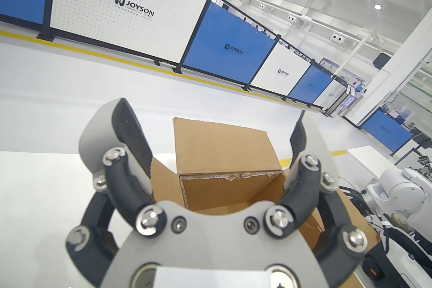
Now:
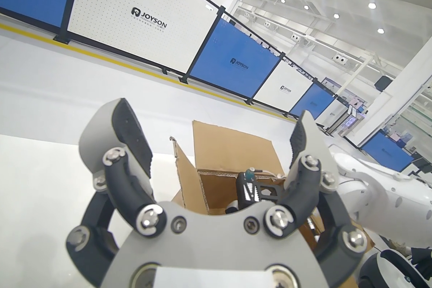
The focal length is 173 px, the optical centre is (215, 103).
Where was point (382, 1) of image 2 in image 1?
out of view
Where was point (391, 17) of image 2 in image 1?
out of view
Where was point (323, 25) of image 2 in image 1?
[319, 4]
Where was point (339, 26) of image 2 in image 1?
[336, 4]
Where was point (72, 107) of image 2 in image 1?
[61, 107]
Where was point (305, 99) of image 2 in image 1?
[303, 81]
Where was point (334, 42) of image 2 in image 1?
[330, 21]
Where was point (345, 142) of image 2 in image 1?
[344, 122]
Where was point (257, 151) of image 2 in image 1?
[250, 145]
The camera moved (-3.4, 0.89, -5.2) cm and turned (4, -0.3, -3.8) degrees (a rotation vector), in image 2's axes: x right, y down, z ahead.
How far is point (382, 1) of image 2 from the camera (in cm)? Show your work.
In image 1: out of view, so can't triangulate
Depth by eye ≈ 564.6 cm
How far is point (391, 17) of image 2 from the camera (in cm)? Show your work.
In image 1: out of view, so can't triangulate
Depth by eye ≈ 585.2 cm
